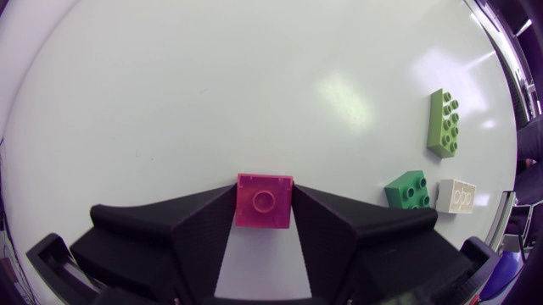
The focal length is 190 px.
Measured from the camera, the small red brick located at column 264, row 201 is 101mm away.
Measured point to point, the spot at pixel column 151, row 143 and the small red brick located at column 264, row 201 are 98mm apart.
Comparing the spot at pixel column 236, row 206 with the spot at pixel column 151, row 143, the nearer to the camera is the spot at pixel column 236, row 206.
For the spot at pixel column 227, row 126 versus the spot at pixel column 304, row 215, closer to the camera is the spot at pixel column 304, row 215.
